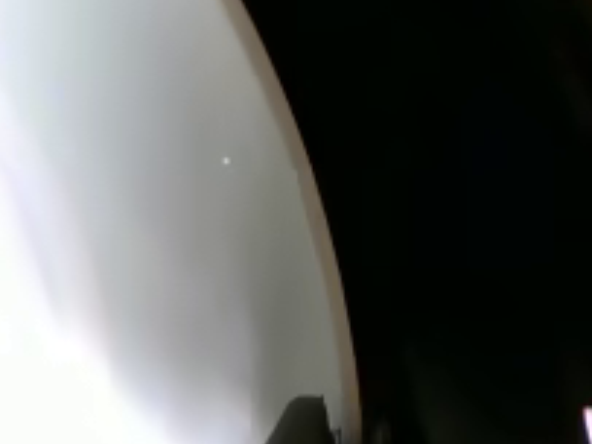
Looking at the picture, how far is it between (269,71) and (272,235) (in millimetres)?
19

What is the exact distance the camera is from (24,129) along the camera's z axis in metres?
0.116

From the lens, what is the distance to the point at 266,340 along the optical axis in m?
0.114

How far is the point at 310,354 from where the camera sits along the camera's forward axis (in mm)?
112

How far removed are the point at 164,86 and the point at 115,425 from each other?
4.2cm

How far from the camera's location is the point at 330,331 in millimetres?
111

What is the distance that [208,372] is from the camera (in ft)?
0.382

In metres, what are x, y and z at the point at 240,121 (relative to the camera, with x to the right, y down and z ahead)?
(-0.006, -0.012, 0.112)

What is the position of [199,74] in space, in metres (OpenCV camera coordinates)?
(-0.011, -0.018, 0.112)

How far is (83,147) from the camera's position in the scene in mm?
115

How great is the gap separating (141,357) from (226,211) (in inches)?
0.83

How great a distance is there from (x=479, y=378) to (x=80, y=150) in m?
0.055

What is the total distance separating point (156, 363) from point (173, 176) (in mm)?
23

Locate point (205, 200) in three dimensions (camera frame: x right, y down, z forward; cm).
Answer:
(-1.1, -0.3, 11.4)

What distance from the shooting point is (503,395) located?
115 mm

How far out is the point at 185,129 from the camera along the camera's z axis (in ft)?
0.371

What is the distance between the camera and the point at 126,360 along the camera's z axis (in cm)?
11.9
